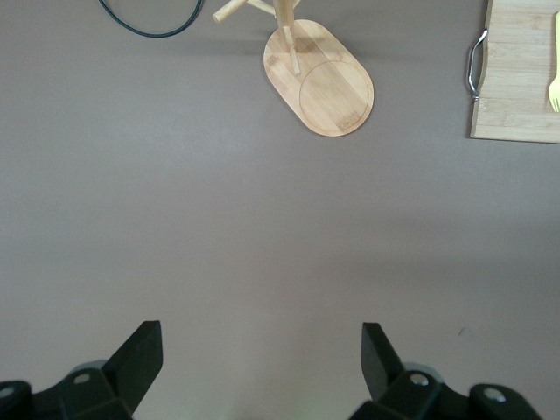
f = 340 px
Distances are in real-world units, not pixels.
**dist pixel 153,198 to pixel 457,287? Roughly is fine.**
The estimated distance from pixel 457,287 to pixel 153,198 is 59 centimeters.

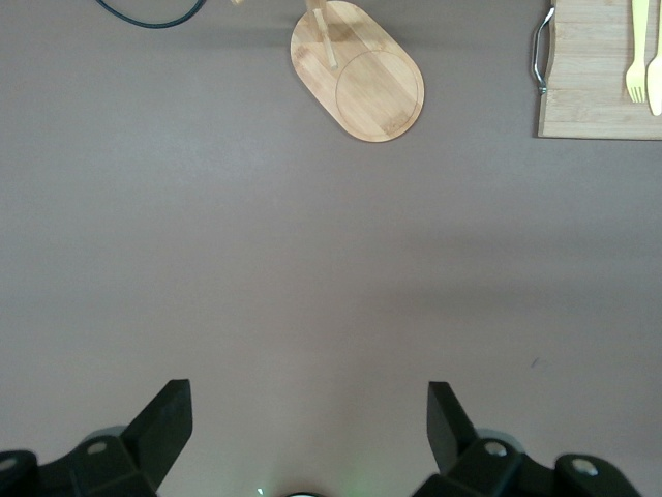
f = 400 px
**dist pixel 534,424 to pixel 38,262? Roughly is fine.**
The estimated distance from pixel 38,262 to pixel 534,424 is 86 centimeters.

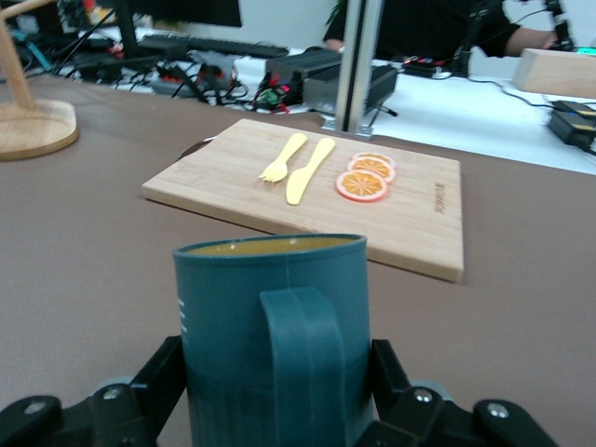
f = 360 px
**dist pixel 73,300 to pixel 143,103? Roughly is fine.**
The estimated distance from pixel 143,103 to pixel 73,300 is 48 centimeters.

